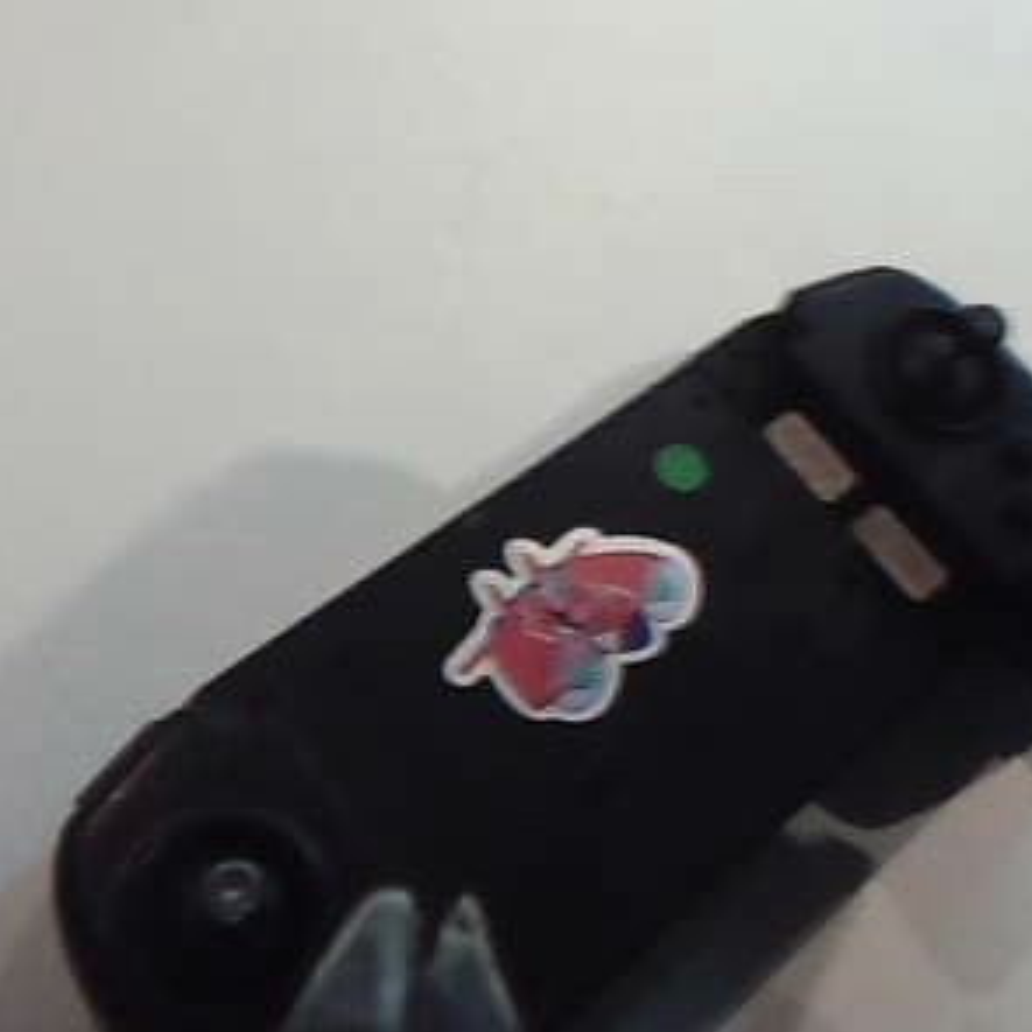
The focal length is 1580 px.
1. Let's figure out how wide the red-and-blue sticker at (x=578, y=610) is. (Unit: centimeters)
Just about 3.7 centimeters.
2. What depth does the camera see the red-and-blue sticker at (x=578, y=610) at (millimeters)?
292 millimeters or so.
